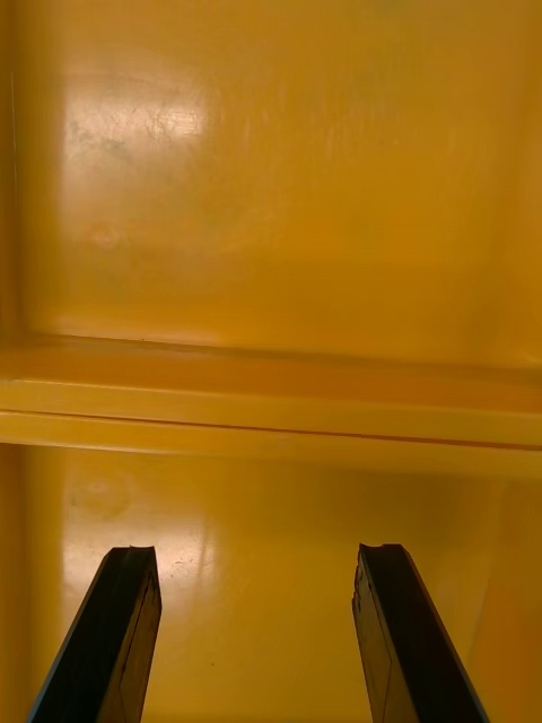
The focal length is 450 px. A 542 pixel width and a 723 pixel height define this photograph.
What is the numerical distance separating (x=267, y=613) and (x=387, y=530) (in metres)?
0.098

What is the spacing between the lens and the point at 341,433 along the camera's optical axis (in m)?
0.195

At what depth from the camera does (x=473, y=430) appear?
0.196 m

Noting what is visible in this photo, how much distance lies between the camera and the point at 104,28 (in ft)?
0.700

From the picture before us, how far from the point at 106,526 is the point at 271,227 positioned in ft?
0.676

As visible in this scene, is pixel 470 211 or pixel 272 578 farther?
pixel 272 578

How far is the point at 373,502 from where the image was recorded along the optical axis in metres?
0.275

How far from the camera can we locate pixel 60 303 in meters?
0.243

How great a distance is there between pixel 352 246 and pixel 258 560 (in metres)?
0.202

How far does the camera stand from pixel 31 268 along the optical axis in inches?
9.41

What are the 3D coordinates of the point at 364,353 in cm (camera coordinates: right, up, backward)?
(5.9, -0.1, -25.3)

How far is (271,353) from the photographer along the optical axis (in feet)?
0.820

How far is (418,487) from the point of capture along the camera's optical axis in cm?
27.3

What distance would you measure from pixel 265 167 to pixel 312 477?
17.9 cm

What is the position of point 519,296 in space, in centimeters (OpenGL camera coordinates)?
(14.6, 3.0, -24.7)

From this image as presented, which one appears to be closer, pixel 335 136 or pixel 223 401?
pixel 223 401

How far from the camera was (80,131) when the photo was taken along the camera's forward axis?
224 millimetres

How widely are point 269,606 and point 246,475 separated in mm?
96

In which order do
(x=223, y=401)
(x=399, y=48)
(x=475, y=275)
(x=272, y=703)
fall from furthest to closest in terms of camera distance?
(x=272, y=703)
(x=475, y=275)
(x=399, y=48)
(x=223, y=401)

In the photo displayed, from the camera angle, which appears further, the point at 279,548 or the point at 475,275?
the point at 279,548

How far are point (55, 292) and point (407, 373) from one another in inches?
7.75

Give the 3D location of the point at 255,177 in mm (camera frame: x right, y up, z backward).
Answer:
(-2, 90, -231)

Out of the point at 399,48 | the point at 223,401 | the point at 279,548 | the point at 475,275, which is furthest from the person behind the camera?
the point at 279,548
